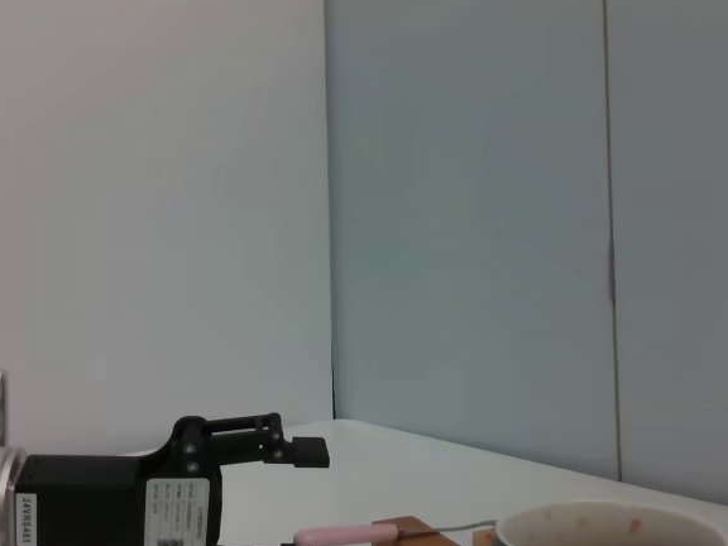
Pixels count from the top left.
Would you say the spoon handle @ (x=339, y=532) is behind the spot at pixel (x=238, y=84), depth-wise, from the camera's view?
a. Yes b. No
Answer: b.
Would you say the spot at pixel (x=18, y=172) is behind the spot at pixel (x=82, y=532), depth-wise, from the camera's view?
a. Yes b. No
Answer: a.
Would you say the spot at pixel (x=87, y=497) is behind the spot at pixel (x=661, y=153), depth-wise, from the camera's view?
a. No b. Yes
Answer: a.
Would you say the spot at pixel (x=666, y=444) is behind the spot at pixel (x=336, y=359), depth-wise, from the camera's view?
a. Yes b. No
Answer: b.
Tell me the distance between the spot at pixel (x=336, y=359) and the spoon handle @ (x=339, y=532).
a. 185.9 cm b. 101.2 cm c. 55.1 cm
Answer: c.
